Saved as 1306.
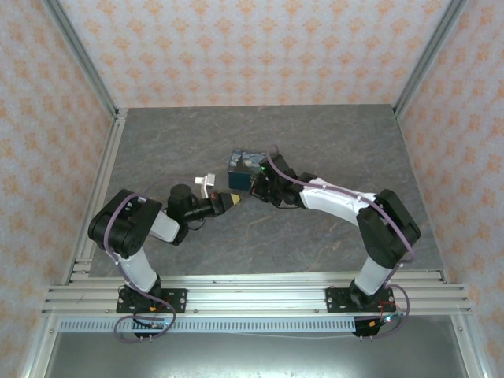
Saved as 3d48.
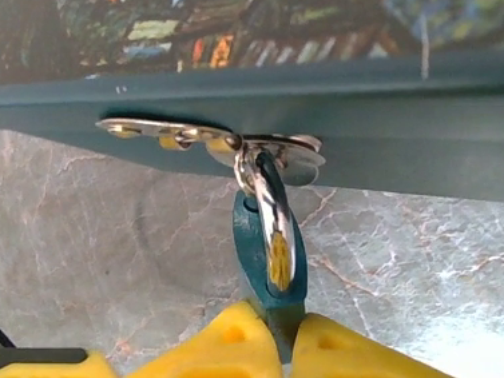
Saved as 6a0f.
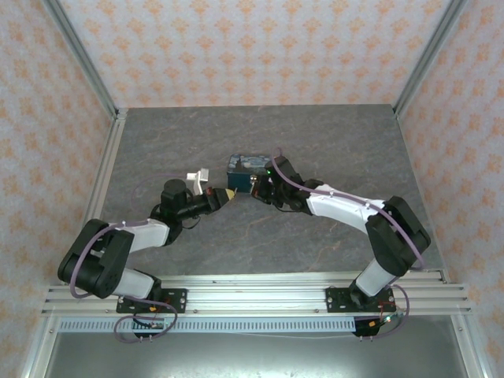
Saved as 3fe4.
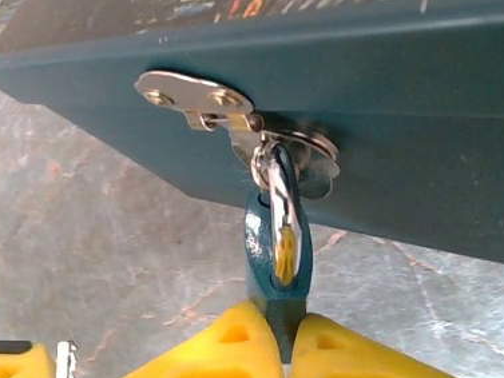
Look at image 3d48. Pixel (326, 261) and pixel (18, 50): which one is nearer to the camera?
pixel (18, 50)
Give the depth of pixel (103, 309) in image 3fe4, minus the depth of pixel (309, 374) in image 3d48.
296 millimeters
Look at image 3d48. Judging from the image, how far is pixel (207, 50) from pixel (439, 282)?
around 121 millimeters
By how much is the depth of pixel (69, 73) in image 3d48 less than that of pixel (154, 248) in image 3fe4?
232 millimeters
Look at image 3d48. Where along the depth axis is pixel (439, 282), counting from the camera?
around 161 millimeters
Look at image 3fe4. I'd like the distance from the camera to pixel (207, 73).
around 74 millimeters
